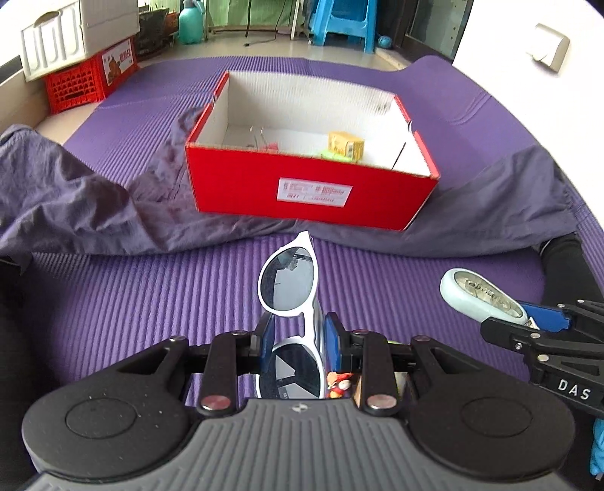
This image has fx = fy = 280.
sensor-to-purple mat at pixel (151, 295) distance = 10.8 inches
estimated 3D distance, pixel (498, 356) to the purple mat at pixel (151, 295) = 16.3 inches
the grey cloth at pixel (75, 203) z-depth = 9.4 inches
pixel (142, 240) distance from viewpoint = 11.0 inches
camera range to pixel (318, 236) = 13.6 inches
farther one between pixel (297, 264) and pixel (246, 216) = Pixel (246, 216)
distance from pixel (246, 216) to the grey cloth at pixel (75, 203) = 8.4 inches
